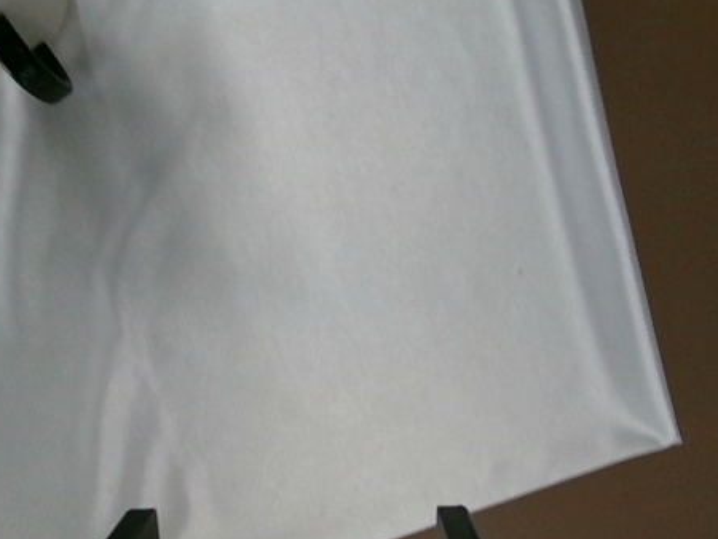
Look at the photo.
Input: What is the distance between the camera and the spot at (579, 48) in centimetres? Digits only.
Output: 40.3
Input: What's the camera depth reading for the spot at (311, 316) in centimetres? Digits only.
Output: 39.5
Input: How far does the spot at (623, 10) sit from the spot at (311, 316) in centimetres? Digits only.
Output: 27.9
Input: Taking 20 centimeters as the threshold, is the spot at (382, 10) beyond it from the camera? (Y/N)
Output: Y
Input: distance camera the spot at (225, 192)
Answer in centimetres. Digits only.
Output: 38.1
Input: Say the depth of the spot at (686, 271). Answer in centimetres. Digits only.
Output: 42.8
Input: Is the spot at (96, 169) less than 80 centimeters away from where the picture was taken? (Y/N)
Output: Y
